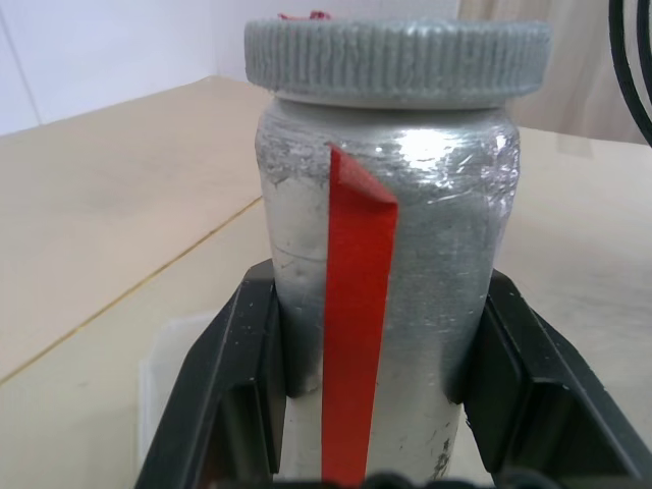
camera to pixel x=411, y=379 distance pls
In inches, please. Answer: ~2.8 in
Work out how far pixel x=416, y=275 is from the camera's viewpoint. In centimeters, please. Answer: ~6.1 cm
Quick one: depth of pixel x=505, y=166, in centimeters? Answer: ~6.2 cm
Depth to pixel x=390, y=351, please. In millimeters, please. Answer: ~67 mm
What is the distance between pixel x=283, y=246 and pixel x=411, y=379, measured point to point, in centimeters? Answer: ~3.2 cm
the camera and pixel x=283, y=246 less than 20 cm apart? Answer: Yes
